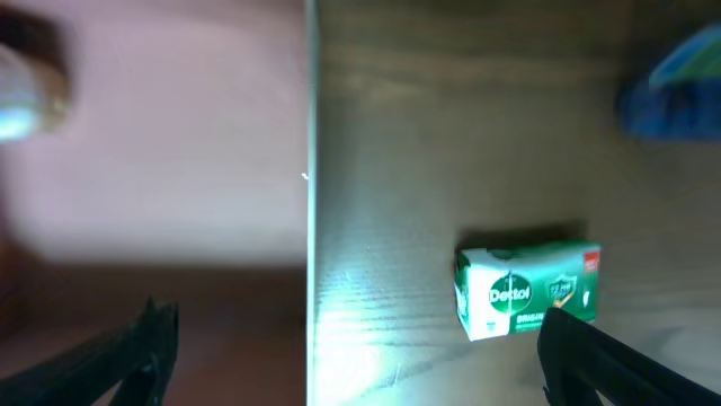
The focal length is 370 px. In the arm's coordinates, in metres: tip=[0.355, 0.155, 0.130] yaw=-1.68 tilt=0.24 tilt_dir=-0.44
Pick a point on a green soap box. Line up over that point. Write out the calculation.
Green soap box: pixel (524, 291)
Where the gripper would land: (340, 211)
Error right in the image ≈ 0.113 m
Error up in the image ≈ -0.045 m
Image right, in the arm's axes = (cos(yaw), sin(yaw)) = (cos(-1.68), sin(-1.68)) = (-0.109, -0.994)
Image up, in the arm's axes = (-sin(yaw), cos(yaw)) = (0.994, -0.109)
Move = error right × image right + error up × image up = 0.113 × (-0.109, -0.994) + (-0.045) × (0.994, -0.109) = (-0.057, -0.107) m
Goal = tip + move = (0.355, 0.155) + (-0.057, -0.107) = (0.298, 0.048) m
Distance to move = √((-0.057)² + (-0.107)²) = 0.121 m
Already lined up (within 0.02 m)? 0.121 ≥ 0.02, so no
